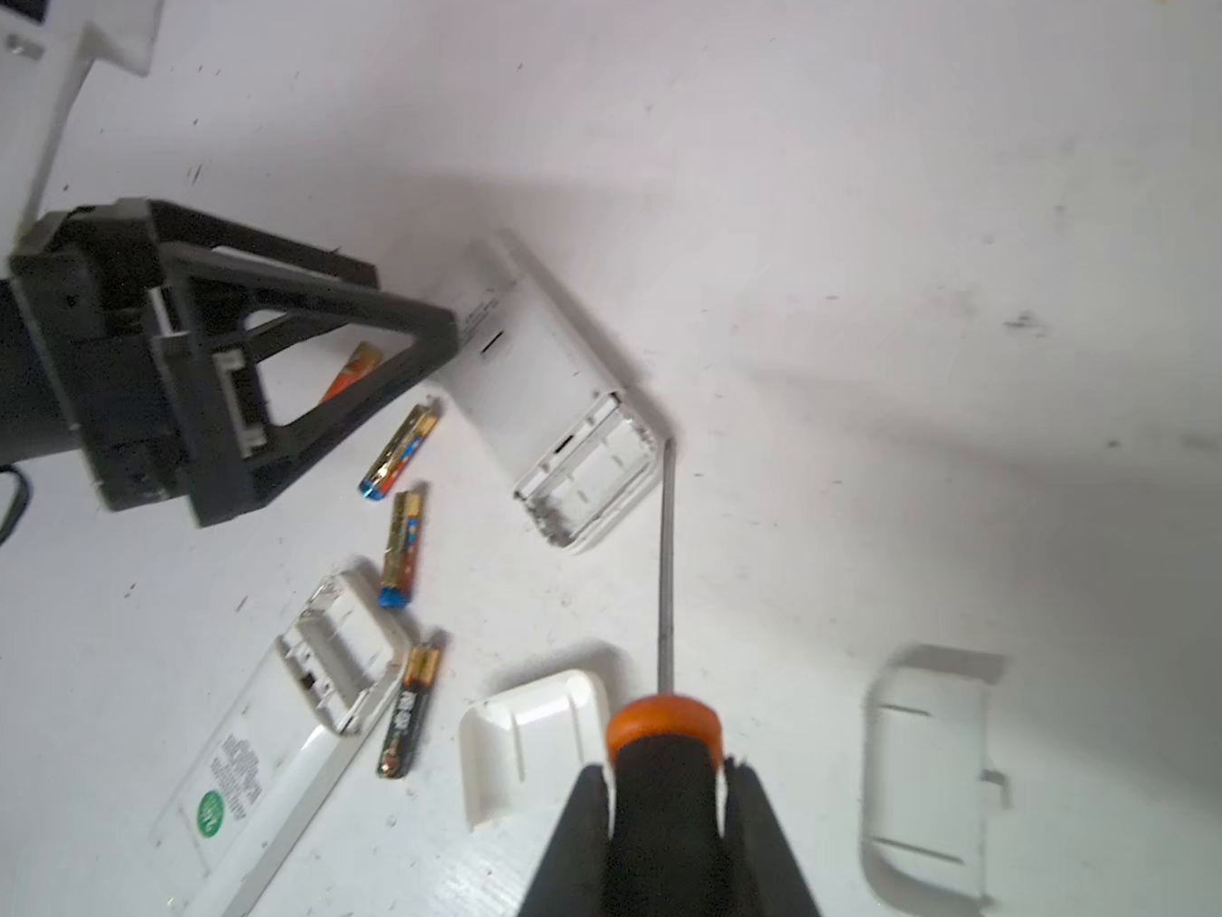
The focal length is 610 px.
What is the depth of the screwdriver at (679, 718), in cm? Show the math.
Physical size ≈ 1.6 cm
Edge pixels: (612, 718), (717, 718)
Apparent size = 717 − 612 = 105 px
Depth = focal length × physical size / apparent size = 610 × 1.6 / 105 = 9.3 cm
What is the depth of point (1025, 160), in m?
0.19
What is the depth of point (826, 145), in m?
0.22
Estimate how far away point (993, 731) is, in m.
0.16
